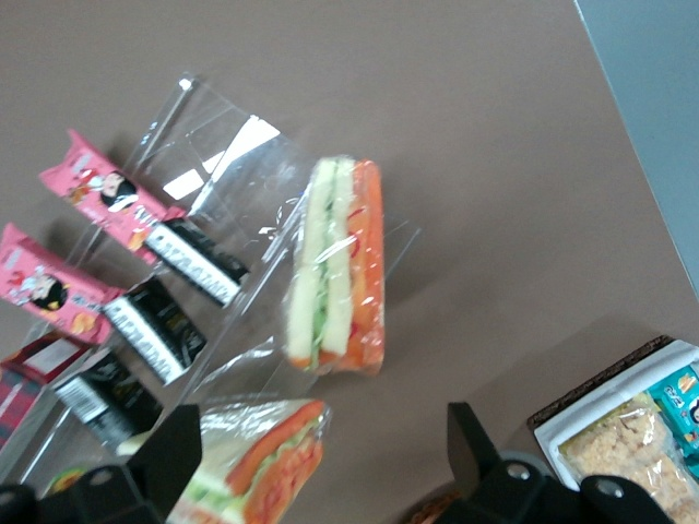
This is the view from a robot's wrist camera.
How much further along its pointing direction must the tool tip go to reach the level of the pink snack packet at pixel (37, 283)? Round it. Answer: around 21 centimeters
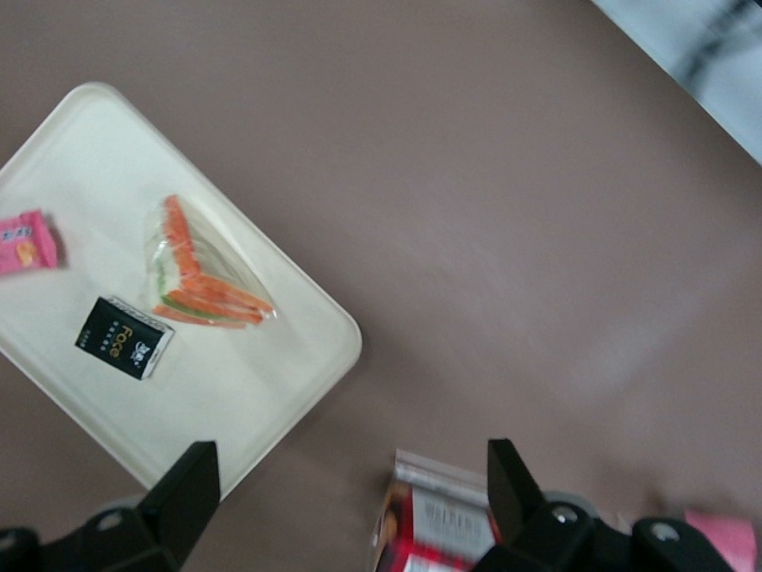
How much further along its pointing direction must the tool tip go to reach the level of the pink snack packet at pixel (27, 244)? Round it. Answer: around 27 centimeters
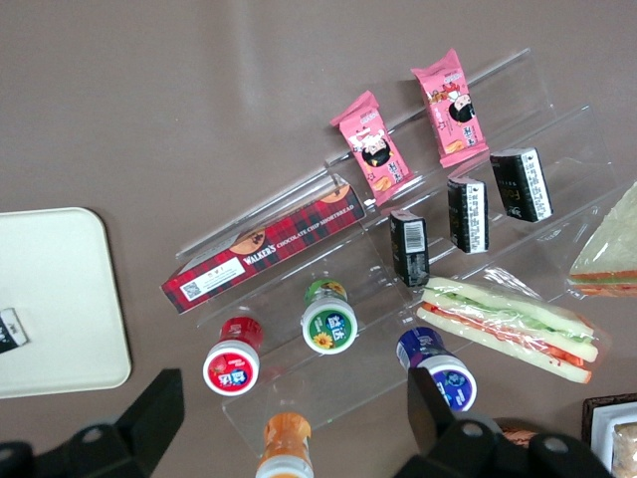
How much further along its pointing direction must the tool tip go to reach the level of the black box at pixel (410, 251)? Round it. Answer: around 24 centimeters
